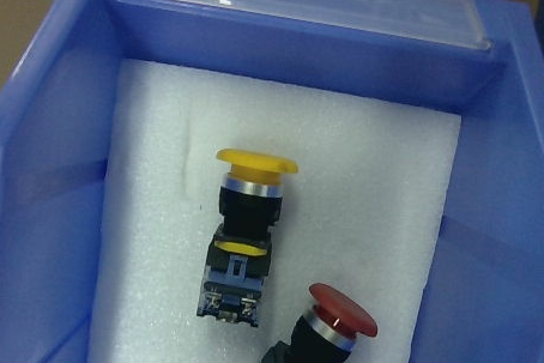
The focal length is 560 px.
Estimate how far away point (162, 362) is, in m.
0.308
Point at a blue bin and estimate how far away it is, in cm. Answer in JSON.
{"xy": [506, 298], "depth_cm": 21.0}
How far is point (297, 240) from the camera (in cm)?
29.6
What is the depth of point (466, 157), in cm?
26.3
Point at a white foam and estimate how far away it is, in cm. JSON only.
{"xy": [357, 229], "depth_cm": 29.5}
